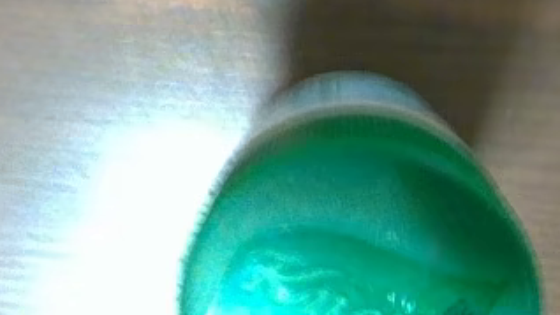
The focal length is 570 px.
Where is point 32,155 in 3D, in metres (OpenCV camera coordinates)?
(-0.081, -0.001, 0.189)

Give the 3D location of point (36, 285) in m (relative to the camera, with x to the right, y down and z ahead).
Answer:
(-0.085, 0.045, 0.202)

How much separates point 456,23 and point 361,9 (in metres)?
0.028

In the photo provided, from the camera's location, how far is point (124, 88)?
0.181 meters

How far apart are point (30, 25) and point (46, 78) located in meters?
0.016

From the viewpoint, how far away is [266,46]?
17.3 cm

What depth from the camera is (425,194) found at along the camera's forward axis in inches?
3.61

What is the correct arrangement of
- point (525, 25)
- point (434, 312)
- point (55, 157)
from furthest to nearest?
point (55, 157)
point (525, 25)
point (434, 312)

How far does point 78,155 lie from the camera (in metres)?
0.188

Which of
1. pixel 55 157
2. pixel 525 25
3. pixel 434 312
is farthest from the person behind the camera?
pixel 55 157

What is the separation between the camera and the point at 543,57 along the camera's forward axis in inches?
6.50

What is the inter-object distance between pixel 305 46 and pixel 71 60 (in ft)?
0.239

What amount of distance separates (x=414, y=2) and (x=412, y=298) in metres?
0.102

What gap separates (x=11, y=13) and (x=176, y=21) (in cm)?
5.2

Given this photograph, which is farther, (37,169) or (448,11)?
(37,169)

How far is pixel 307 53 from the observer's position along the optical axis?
0.172 metres

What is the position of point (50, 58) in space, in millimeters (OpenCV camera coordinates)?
(-71, -31, 181)

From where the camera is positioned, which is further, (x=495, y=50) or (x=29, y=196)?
(x=29, y=196)

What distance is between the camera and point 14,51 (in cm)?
18.1

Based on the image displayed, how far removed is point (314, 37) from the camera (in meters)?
0.171

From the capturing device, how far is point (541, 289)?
18.5 centimetres

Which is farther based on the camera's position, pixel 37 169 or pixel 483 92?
pixel 37 169

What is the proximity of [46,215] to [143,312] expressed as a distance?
0.153 feet
